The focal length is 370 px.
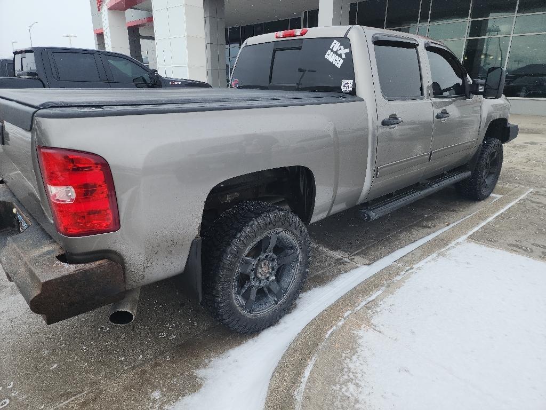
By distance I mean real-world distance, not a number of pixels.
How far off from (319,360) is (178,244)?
102 cm

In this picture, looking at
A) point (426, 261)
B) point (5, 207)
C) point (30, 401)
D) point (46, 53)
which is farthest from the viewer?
point (46, 53)

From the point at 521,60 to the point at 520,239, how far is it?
1566cm

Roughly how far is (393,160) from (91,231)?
244 centimetres

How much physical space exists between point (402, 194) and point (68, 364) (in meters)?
3.11

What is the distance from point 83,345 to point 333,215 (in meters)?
2.97

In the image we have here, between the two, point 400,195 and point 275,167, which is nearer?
point 275,167

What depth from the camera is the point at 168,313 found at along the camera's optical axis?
102 inches

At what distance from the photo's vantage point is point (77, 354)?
2.18 m

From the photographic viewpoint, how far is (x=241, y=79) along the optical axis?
4.04m

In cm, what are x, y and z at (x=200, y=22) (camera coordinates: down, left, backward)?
(-768, 305, -1542)

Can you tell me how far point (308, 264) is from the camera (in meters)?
2.54

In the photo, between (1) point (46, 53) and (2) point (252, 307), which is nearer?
(2) point (252, 307)

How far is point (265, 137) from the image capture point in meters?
2.07

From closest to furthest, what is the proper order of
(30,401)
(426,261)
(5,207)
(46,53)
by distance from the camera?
(30,401)
(5,207)
(426,261)
(46,53)

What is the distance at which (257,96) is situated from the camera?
253 centimetres

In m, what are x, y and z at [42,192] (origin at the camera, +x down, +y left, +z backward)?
(-0.06, 1.04, -1.65)

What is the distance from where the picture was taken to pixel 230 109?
1948mm

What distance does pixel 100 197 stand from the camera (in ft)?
5.11

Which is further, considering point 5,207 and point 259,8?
point 259,8

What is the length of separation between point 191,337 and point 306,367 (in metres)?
0.78

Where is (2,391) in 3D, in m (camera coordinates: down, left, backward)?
(0.97, 1.41, -1.91)

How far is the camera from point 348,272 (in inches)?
124
